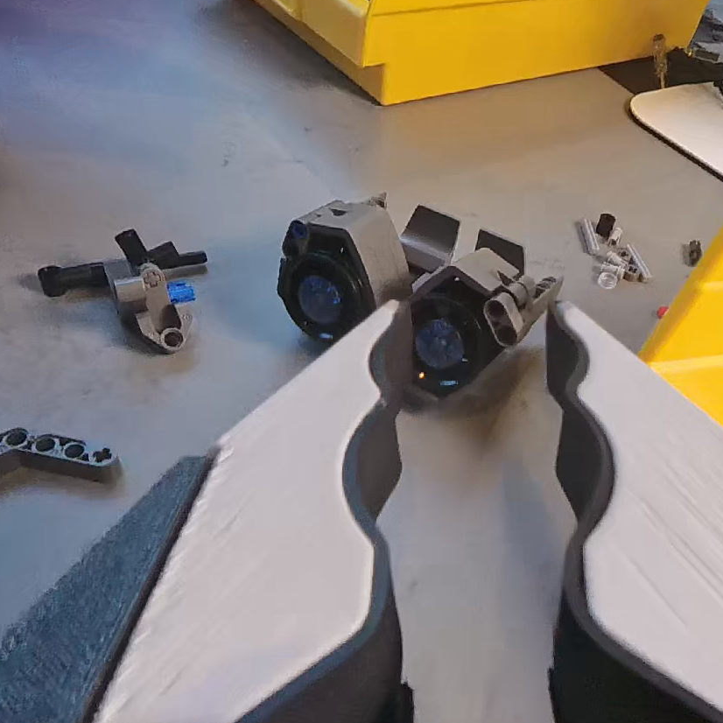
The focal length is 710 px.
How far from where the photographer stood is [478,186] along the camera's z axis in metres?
0.338

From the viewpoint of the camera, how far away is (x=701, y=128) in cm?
39.3

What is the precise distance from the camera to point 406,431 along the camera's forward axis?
230 mm

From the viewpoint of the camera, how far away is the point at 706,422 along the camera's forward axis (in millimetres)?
93

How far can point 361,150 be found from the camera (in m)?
0.352

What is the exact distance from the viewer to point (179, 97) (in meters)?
0.376

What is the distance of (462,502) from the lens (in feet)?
0.689

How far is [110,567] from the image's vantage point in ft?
0.274
